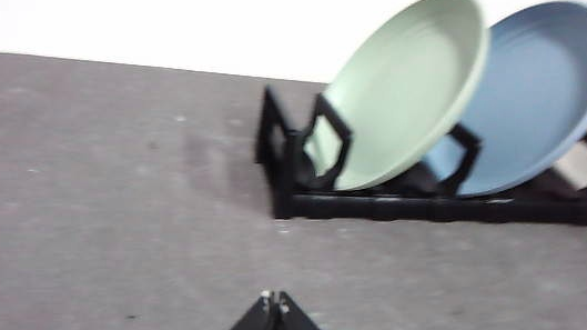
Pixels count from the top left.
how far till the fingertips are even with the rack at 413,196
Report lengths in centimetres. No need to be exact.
31 cm
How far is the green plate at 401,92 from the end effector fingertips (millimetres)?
383 mm
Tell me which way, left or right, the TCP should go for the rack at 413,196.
right
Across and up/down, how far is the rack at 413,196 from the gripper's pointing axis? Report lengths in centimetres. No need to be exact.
right 12 cm, then down 8 cm
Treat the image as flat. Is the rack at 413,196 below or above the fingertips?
above
